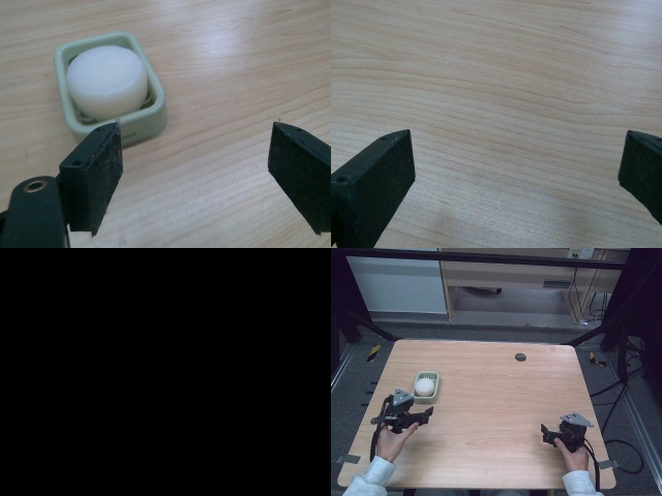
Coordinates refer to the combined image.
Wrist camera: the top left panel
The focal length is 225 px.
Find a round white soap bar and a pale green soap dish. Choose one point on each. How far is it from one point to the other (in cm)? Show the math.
Round white soap bar: at (106, 80), depth ≈ 17.2 cm
Pale green soap dish: at (151, 118), depth ≈ 18.6 cm
Offset across the image ≈ 4.4 cm
Depth offset = 18.6 − 17.2 = 1.4 cm
Straight-line distance = √(offset across the image² + depth offset²) = √(4.4² + 1.4²) = 4.6 cm
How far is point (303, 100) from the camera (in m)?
0.237
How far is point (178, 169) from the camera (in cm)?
19.0
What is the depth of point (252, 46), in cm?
28.7
